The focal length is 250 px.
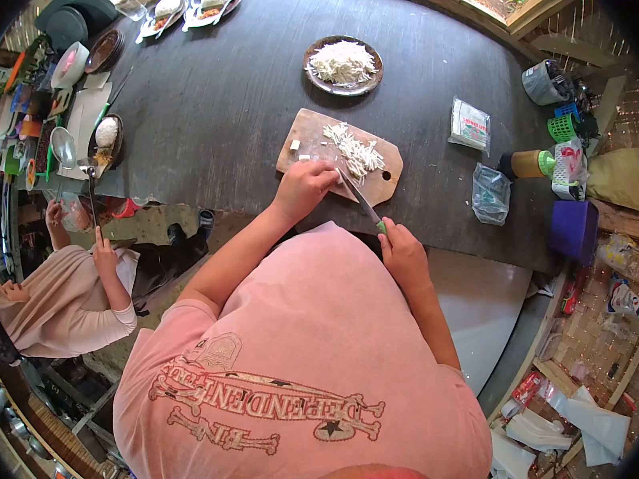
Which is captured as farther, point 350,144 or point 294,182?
point 350,144

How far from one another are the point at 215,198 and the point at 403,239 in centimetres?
43.9

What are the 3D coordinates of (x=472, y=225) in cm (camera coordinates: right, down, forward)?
(42.6, -4.4, 58.4)

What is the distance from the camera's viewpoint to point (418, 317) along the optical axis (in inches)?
16.42

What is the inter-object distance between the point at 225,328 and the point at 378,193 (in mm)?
433

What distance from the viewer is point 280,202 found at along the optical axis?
1.594 feet

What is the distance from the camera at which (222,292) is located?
41.4 cm

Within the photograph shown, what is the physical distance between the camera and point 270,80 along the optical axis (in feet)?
1.664

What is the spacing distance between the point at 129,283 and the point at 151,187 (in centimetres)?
39.7

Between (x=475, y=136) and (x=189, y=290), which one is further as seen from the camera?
(x=475, y=136)

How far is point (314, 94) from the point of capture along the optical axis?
0.517 m

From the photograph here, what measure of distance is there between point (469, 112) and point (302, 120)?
438mm

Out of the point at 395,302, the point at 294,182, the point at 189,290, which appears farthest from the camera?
the point at 294,182

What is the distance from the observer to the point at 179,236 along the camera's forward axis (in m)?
1.525

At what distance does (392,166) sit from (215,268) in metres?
0.439

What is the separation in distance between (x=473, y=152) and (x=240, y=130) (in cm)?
61.2

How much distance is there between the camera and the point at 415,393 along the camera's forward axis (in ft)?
0.707

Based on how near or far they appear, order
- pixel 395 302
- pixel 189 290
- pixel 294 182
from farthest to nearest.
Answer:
pixel 294 182, pixel 189 290, pixel 395 302

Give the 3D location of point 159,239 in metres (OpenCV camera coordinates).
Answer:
(-1.162, -0.008, 1.516)

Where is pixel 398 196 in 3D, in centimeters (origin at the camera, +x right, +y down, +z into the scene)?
(19.0, -10.3, 56.2)

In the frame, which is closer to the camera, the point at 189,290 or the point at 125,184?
the point at 189,290

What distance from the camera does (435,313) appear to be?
427 millimetres

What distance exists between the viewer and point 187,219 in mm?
1547
